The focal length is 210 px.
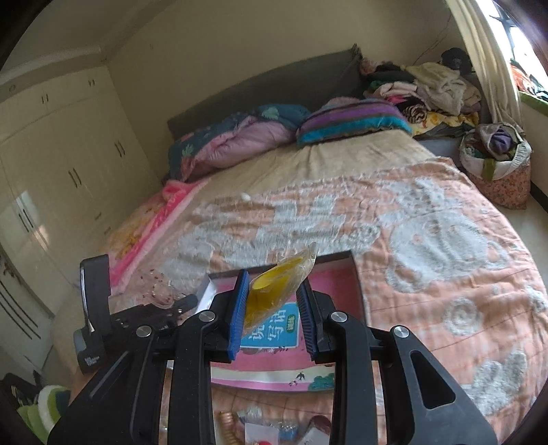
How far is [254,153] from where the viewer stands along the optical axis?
1.26 metres

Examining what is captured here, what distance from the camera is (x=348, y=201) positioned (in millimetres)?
533

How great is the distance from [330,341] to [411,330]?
24.2 centimetres

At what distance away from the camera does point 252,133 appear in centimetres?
122.3

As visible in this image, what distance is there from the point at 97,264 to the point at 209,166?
4.151 ft

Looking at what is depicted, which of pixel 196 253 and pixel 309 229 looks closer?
pixel 309 229

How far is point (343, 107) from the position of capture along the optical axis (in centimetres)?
98.0

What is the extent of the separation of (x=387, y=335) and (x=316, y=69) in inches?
81.36

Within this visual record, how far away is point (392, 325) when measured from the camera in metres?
0.23

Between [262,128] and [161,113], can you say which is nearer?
[262,128]

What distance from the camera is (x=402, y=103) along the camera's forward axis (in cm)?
104.3

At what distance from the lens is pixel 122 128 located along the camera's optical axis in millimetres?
2124

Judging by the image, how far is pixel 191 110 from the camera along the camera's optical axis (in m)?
1.98

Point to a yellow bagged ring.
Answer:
[277, 291]

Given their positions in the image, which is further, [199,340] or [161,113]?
[161,113]

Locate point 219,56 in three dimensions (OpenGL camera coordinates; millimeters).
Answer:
(-565, 1803, -1667)

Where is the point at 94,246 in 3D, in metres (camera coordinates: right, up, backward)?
(-1.960, -0.249, -1.693)

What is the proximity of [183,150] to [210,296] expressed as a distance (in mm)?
1180
